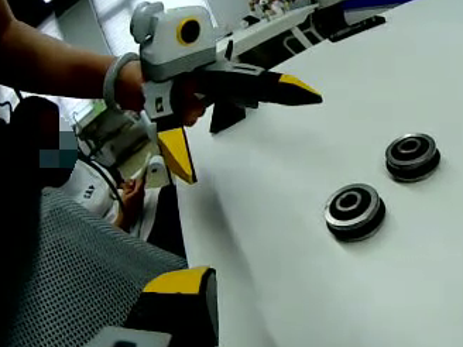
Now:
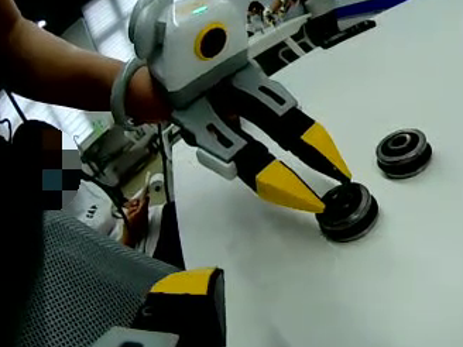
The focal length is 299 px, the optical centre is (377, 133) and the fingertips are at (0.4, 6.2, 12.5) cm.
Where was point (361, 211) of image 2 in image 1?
[369, 212]
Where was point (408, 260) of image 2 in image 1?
[414, 262]
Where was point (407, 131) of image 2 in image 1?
[416, 136]
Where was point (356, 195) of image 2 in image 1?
[364, 196]
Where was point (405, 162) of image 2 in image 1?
[414, 167]
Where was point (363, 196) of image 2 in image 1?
[372, 198]
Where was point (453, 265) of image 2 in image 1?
[459, 269]
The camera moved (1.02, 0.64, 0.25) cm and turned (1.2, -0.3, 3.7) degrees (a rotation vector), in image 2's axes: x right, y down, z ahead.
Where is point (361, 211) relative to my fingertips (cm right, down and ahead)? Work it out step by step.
In image 1: (369, 212)
Lens distortion: too large to triangulate
Estimated depth ≈ 18.8 cm
Right of the camera = (x - centre x) * depth / focal length = (361 - 377) * 18.8 / 299 = -1.0 cm
Down from the camera = (y - centre y) * depth / focal length = (211 - 133) * 18.8 / 299 = 4.9 cm
From the fingertips = (right, down, depth) - fingertips = (-1.0, 4.9, 18.8) - (0.4, 6.2, 12.5) = (-1.4, -1.3, 6.3) cm
Would the fingertips close on that exact spot? no
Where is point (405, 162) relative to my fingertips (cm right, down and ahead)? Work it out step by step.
In image 1: (414, 167)
Lens distortion: small
Without the rotation = (414, 167) rotated by (-1.2, 0.3, -3.7) degrees = (418, 171)
Shift in x = 418 - 405 = 13 px
Pixels from centre = 418 - 377 = 41 px
Depth = (focal length * move right - pixels from centre * move ahead) / shift = (299 * 1.02 - 41 * 0.25) / 13 = (304.98 - 10.25) / 13 = 294.73 / 13 = 22.7 cm
Right of the camera = (x - centre x) * depth / focal length = (405 - 377) * 22.7 / 299 = 2.1 cm
Down from the camera = (y - centre y) * depth / focal length = (162 - 133) * 22.7 / 299 = 2.2 cm
From the fingertips = (right, down, depth) - fingertips = (2.1, 2.2, 22.7) - (0.4, 6.2, 12.5) = (1.7, -4.0, 10.2) cm
Would the fingertips close on that exact spot? no
